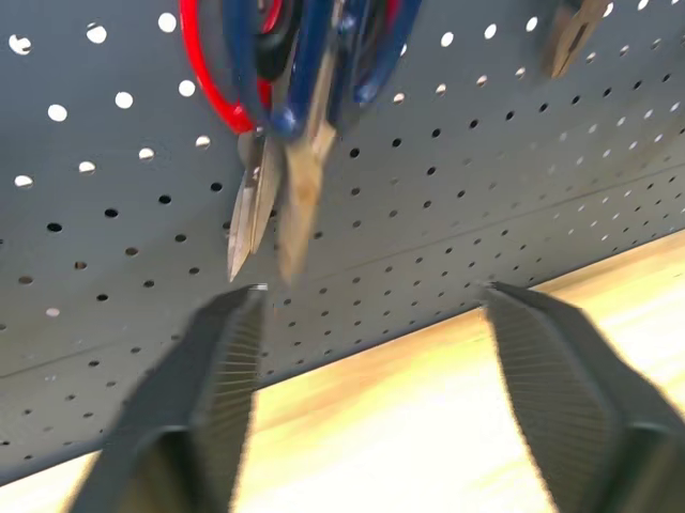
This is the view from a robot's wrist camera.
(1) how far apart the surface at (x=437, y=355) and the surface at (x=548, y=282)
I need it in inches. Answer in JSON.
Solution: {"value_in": 5.2}
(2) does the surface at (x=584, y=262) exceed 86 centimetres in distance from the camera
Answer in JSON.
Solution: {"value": false}
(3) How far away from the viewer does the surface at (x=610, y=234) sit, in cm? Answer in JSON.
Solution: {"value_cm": 36.0}
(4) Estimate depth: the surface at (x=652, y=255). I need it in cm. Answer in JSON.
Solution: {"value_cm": 39.1}
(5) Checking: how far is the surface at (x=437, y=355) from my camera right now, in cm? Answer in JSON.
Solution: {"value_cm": 32.5}
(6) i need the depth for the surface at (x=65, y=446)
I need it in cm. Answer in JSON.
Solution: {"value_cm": 26.7}
